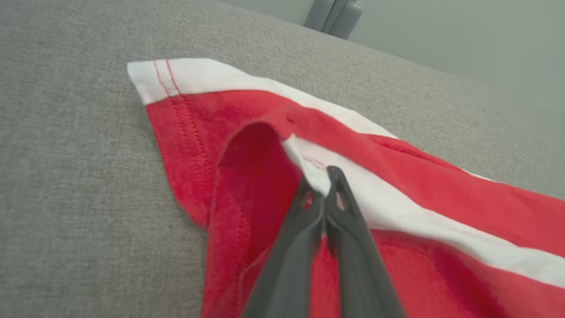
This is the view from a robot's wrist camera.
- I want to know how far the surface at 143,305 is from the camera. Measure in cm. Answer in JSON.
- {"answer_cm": 10.9}
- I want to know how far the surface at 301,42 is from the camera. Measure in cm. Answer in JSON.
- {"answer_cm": 24.1}
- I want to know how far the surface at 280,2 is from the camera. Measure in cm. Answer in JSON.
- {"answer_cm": 57.3}
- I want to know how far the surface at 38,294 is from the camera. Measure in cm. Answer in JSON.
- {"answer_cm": 10.2}
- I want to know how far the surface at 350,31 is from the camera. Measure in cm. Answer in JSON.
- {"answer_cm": 63.5}
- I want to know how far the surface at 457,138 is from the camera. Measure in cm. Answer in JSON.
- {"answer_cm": 23.7}
